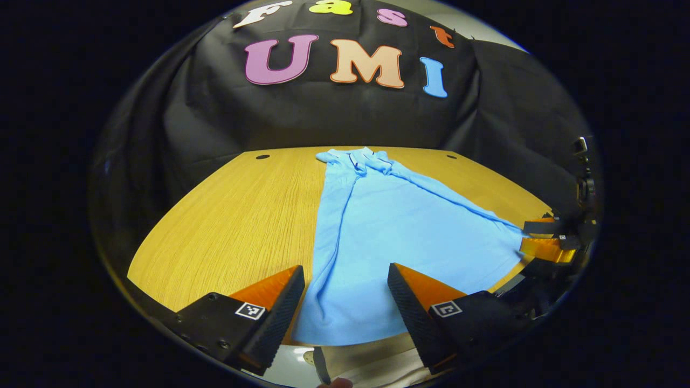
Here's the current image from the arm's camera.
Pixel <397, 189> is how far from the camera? 339 millimeters
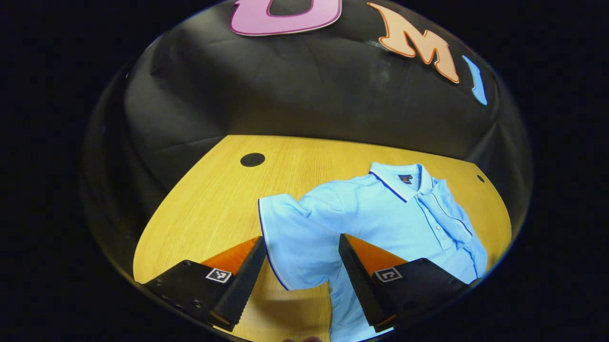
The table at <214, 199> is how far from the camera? 187 millimeters
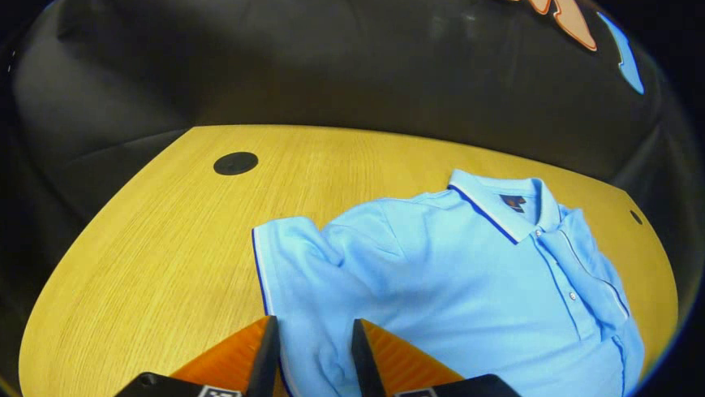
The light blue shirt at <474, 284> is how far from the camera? 171 millimeters
